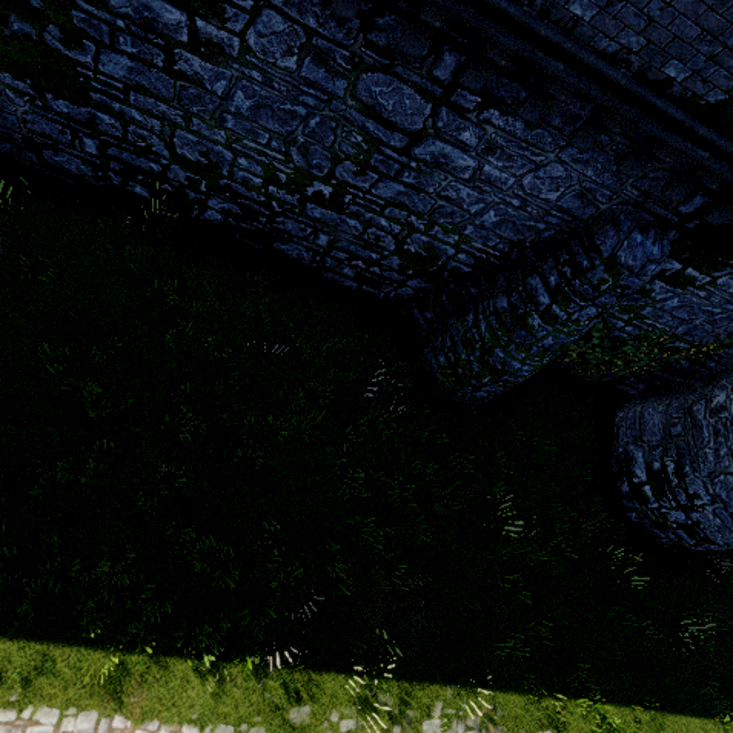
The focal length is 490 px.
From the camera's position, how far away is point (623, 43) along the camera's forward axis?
5524 millimetres

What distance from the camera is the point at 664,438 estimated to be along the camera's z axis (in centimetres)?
1412

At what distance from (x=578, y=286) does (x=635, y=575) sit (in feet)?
29.8

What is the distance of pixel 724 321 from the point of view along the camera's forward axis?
37.9ft

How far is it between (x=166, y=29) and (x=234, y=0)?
4.12 ft

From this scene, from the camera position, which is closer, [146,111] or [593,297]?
[146,111]

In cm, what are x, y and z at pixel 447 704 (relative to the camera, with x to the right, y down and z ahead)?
(162, 671, 1074)

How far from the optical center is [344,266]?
1180cm

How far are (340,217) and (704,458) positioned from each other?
10836 millimetres

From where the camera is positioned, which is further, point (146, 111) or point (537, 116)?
point (146, 111)

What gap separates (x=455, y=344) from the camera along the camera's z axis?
11.9 m

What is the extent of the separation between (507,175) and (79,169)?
8.73 metres

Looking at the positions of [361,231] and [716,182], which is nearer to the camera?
[716,182]

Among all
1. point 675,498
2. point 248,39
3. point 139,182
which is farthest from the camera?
point 675,498

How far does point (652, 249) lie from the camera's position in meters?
8.85

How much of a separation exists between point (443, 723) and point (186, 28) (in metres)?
13.2

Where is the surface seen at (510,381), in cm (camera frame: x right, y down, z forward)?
(345, 27, 1200)

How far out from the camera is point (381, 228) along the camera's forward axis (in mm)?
10197

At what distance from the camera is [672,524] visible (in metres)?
14.0

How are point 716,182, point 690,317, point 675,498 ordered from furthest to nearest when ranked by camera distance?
1. point 675,498
2. point 690,317
3. point 716,182

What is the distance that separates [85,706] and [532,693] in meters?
8.87

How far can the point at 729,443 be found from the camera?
1237cm

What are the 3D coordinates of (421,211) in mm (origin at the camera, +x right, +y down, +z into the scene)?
(1089, -3141, 9516)
